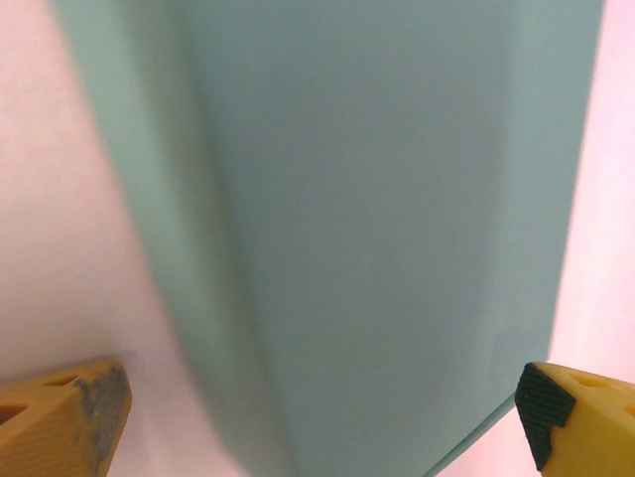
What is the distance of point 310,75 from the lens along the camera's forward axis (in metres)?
0.099

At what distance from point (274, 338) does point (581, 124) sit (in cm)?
17.7

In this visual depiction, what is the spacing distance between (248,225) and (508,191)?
0.119m

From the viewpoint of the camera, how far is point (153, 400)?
10.4cm

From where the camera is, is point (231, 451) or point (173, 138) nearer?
point (173, 138)

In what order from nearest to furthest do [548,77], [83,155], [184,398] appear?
[83,155], [184,398], [548,77]

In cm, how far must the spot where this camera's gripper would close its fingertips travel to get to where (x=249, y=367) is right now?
3.1

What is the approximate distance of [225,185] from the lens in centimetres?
9.6

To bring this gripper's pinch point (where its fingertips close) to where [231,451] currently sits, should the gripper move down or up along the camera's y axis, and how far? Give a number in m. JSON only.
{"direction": "down", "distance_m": 0.033}

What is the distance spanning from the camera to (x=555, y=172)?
7.20 inches

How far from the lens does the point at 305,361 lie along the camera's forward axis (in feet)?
0.413

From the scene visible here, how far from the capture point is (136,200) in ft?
0.283

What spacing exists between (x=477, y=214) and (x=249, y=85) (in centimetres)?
10.7

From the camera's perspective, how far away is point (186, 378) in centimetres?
10.7

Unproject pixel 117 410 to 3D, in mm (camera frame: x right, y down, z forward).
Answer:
(-48, 41, 91)

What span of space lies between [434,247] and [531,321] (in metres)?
0.111

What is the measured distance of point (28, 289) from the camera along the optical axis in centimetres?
8.1

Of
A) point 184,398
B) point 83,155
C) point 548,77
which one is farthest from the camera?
point 548,77

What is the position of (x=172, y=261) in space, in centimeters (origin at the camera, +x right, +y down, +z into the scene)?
(-3.6, 0.6, 9.5)

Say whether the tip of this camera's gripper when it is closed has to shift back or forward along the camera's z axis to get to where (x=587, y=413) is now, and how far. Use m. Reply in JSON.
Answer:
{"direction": "back", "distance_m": 0.023}

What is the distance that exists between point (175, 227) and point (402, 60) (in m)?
0.080

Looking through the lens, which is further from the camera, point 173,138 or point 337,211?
point 337,211

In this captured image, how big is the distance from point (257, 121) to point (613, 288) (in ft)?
0.975

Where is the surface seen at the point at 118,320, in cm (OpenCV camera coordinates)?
(-4.9, 2.0, 9.3)

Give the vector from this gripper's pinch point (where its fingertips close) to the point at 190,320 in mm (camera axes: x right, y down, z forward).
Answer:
(-35, -14, 9)

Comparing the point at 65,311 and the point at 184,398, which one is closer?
the point at 65,311

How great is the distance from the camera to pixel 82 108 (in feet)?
0.252
